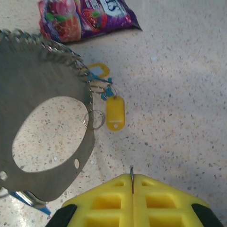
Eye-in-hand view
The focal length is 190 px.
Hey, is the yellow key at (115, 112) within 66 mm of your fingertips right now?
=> No.
